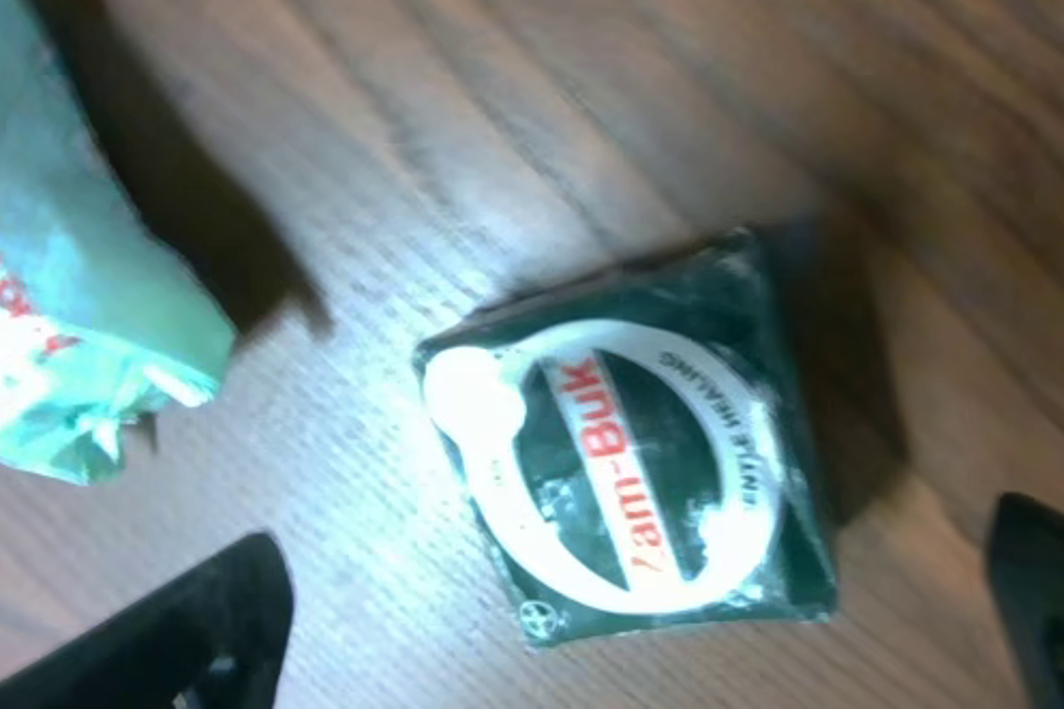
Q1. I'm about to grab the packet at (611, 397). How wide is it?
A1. Roughly 61 mm

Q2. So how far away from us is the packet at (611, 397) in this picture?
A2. Roughly 115 mm

